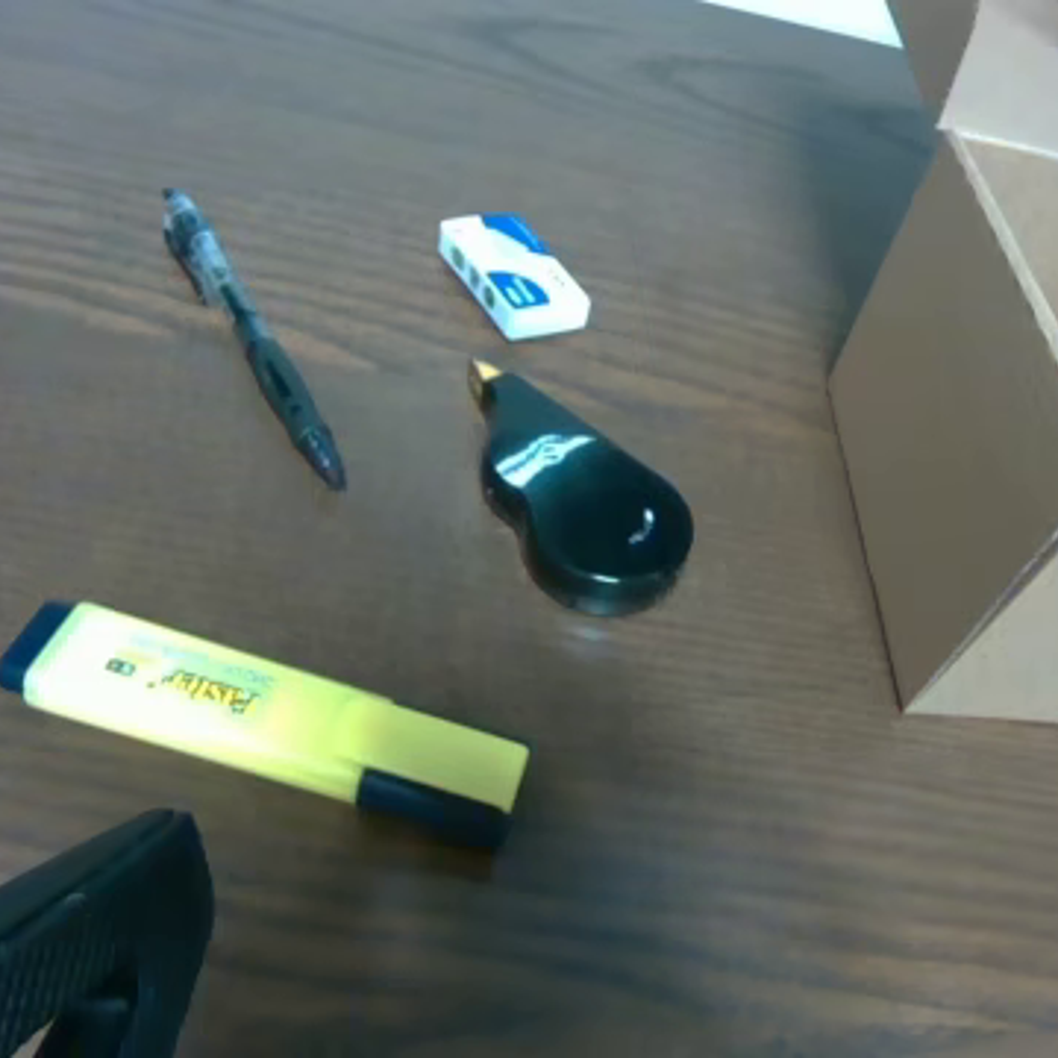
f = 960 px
The camera is separated from the pen at (192, 239) by 307 millimetres.
Measured along its longest side, the highlighter at (98, 665) is about 114 millimetres.
The width of the highlighter at (98, 665) is 23 millimetres.
Between the eraser at (524, 289) and the highlighter at (98, 665), the greater distance from the camera belongs to the eraser.
Taking depth into account, the highlighter at (98, 665) and the eraser at (524, 289) are 173 millimetres apart.
